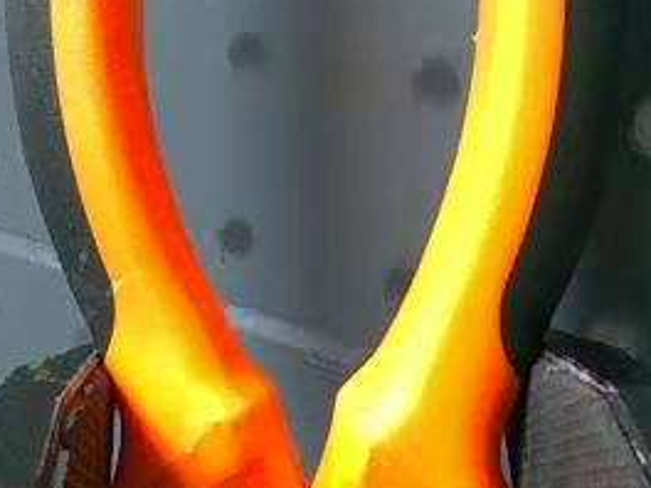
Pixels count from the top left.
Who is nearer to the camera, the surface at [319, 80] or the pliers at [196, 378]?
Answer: pliers at [196, 378]
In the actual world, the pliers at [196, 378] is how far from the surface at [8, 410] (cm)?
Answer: 1.7
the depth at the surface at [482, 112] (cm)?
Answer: 8.4
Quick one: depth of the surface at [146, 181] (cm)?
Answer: 8.5
